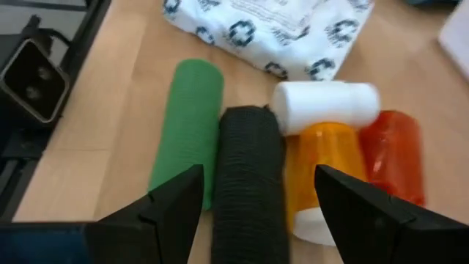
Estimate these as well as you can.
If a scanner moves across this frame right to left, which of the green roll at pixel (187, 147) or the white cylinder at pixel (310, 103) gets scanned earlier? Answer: the white cylinder
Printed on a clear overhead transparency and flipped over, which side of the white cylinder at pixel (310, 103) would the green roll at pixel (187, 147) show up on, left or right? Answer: right
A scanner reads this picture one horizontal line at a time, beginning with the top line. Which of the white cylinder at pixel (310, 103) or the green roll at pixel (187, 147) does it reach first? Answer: the white cylinder
